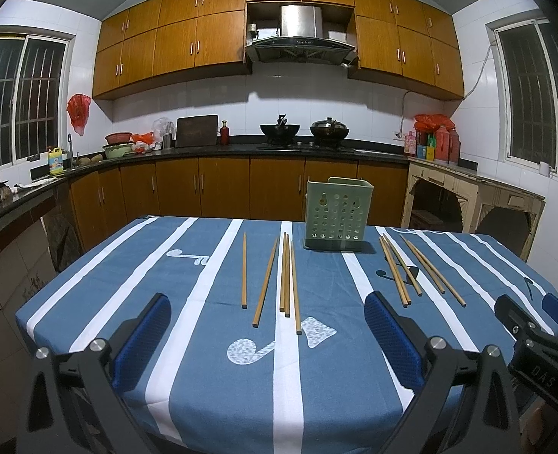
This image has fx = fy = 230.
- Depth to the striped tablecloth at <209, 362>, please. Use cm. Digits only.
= 21.7
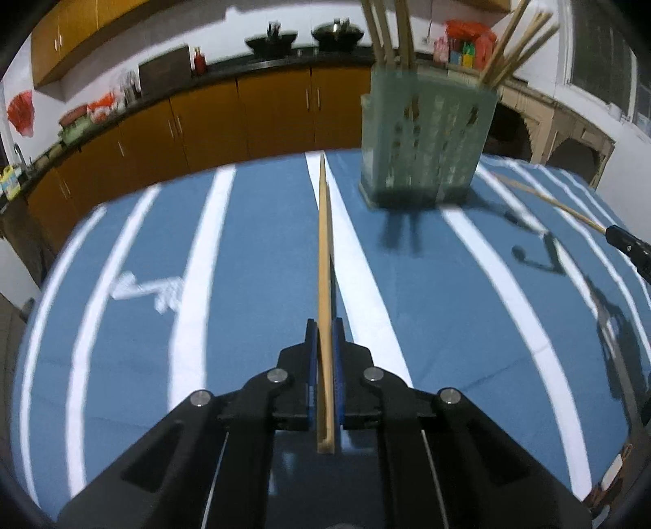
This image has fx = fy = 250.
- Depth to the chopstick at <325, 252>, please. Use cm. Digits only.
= 16.2
